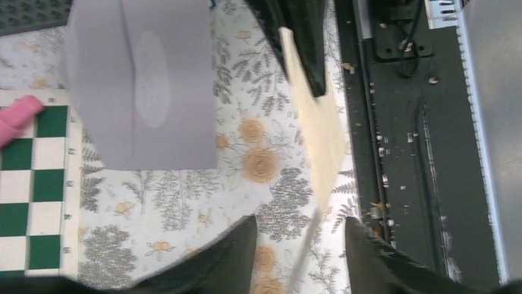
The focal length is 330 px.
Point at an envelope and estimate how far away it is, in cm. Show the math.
Location: (136, 71)
Edges: (64, 84), (212, 82)
Span in pixels = sqrt((212 - 64)^2 + (84 - 82)^2) = 148 px
Actual span: about 16.3 cm
Distance = focal length * actual span / span in pixels = 330 * 16.3 / 148 = 36.3 cm
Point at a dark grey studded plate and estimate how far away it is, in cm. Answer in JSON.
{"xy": [14, 15], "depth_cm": 37.9}
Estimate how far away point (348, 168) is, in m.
0.381
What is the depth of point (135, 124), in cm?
36.4
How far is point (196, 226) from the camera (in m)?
0.368
